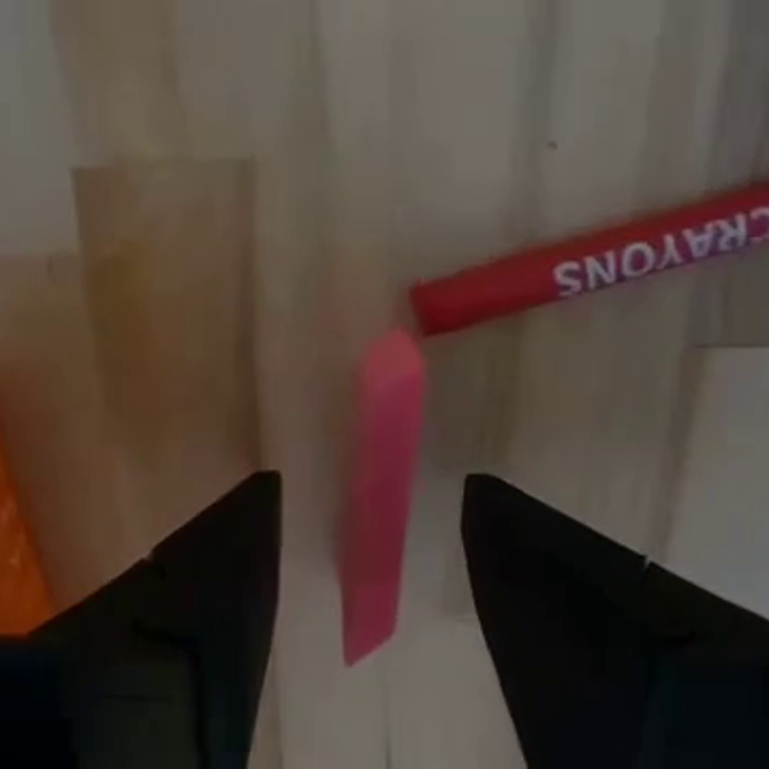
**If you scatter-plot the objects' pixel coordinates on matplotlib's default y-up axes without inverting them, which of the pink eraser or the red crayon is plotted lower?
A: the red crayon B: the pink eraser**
A: the red crayon

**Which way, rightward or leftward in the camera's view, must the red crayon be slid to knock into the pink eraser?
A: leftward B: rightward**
A: leftward

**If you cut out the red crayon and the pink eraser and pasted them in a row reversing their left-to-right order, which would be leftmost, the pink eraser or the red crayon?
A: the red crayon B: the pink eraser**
A: the red crayon

